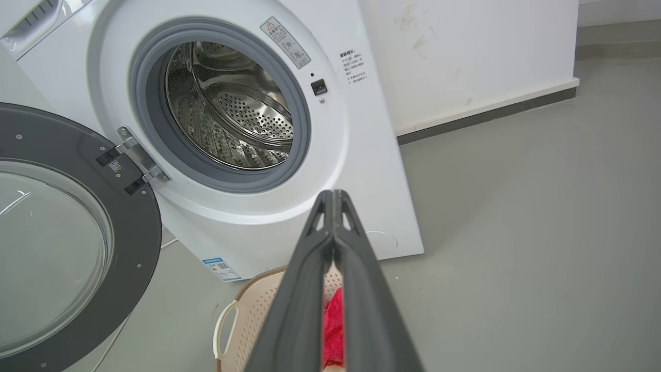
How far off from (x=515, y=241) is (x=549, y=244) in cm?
6.6

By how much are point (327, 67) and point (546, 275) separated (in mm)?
601

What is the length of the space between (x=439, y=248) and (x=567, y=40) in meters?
0.834

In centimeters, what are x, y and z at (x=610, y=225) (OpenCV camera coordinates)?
(62.7, 9.2, 53.1)

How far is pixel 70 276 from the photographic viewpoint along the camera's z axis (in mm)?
436

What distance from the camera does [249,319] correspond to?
1.894 feet

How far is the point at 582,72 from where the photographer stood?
1.008 m

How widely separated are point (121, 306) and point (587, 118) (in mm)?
1390

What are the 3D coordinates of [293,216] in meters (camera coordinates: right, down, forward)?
(-0.078, 0.075, 0.582)

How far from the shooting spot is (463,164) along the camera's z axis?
866 mm

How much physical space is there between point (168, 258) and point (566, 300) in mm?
1333

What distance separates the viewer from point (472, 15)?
0.796 metres

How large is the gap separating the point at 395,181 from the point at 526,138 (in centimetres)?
65.8

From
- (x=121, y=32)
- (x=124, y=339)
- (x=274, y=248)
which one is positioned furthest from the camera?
(x=124, y=339)

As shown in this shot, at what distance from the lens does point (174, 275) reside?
993 mm

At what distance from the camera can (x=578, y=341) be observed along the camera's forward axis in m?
0.410

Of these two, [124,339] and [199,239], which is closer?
[199,239]

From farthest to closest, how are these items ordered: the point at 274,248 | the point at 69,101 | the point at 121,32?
the point at 274,248 → the point at 69,101 → the point at 121,32

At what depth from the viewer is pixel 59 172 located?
41.9 cm

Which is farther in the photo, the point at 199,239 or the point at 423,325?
the point at 199,239

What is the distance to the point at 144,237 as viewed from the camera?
52.9 cm

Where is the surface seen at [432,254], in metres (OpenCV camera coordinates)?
(0.270, 0.183, 0.653)
